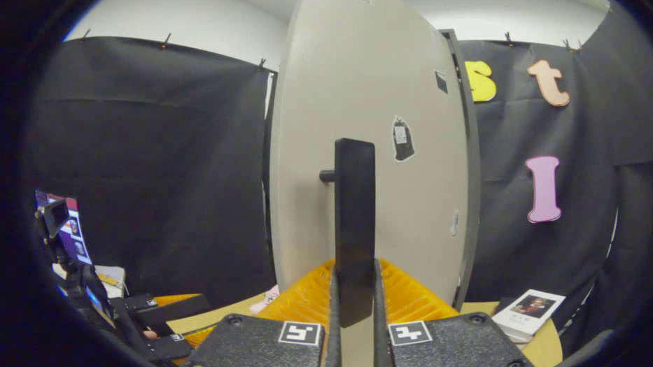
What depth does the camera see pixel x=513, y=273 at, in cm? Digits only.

59.5

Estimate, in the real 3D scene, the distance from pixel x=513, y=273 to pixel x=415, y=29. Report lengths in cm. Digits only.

99.2

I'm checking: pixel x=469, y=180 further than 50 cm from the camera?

no

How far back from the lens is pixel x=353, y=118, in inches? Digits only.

6.5

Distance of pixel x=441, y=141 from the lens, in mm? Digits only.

269

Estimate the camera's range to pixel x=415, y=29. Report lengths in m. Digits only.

0.254

